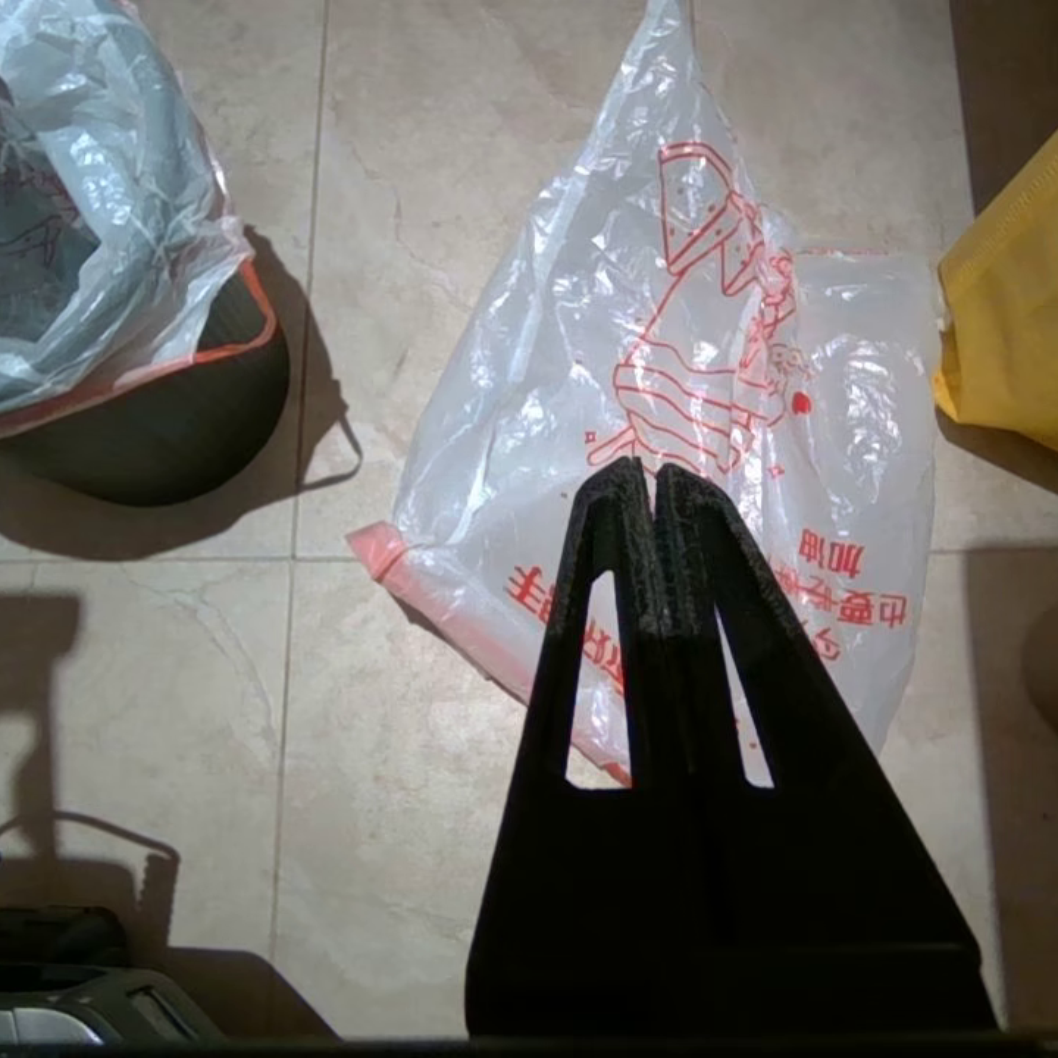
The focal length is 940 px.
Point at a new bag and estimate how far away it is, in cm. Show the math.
Pixel: (660, 369)
Edges: (487, 287), (930, 531)
Apparent size = sqrt((930 - 487)**2 + (531 - 287)**2) = 506 px
Real size ~ 32.6 cm
Distance = focal length * real size / apparent size = 940 * 32.6 / 506 = 60.6 cm
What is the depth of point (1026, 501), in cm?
68.1
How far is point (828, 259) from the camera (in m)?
0.63
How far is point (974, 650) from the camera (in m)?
0.66
